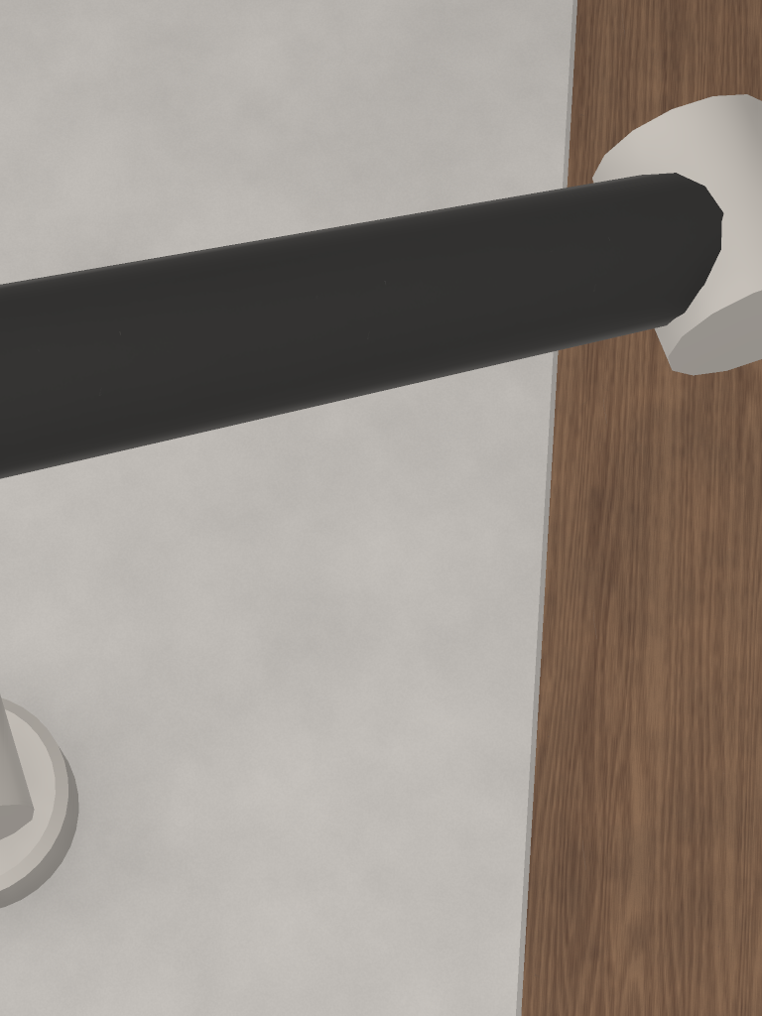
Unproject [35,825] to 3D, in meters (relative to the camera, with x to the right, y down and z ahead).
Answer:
(-0.120, 0.110, 0.755)

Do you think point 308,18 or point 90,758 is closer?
point 90,758

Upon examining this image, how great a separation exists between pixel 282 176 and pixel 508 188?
9.1 cm

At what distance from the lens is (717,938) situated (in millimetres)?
1603

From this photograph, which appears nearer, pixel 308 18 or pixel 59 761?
pixel 59 761

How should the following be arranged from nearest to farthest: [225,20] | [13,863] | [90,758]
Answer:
[13,863] → [90,758] → [225,20]

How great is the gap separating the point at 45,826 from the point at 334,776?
0.356ft

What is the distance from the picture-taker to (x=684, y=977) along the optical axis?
1593mm

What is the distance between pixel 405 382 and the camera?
558 millimetres

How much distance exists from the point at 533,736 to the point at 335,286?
315 mm

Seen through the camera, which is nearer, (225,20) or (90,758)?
(90,758)

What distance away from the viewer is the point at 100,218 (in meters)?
0.873

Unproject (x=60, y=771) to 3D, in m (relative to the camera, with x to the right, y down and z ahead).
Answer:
(-0.113, 0.092, 0.764)

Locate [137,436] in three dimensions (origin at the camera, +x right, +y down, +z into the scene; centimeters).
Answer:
(-5.6, -1.7, 50.3)

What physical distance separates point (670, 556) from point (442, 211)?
1.160m

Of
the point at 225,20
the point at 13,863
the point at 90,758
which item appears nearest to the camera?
the point at 13,863

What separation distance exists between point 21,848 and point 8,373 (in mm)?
319

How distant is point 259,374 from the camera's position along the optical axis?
51.5 centimetres

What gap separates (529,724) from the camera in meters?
0.802

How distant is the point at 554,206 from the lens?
57.9 cm

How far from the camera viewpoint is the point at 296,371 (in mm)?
522

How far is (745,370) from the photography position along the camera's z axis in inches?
69.06

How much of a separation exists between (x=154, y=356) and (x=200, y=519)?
33.7 cm
